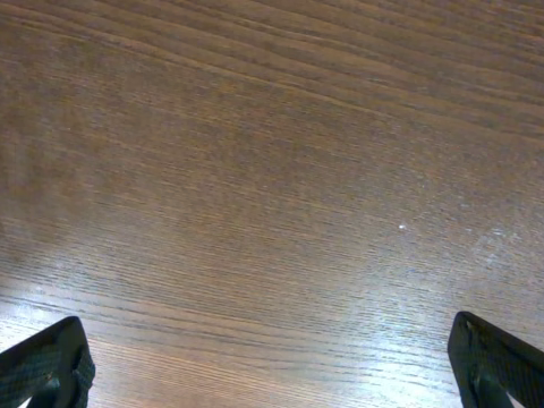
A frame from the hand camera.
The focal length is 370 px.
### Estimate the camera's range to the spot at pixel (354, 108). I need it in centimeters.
17.9 centimeters

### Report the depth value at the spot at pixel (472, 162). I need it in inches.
7.3 inches

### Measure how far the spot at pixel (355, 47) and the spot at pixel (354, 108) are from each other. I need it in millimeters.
28 millimeters

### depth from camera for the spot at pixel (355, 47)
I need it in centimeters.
17.0 centimeters

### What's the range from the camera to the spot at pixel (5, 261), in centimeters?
21.9 centimeters

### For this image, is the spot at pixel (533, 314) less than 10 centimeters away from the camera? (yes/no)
no

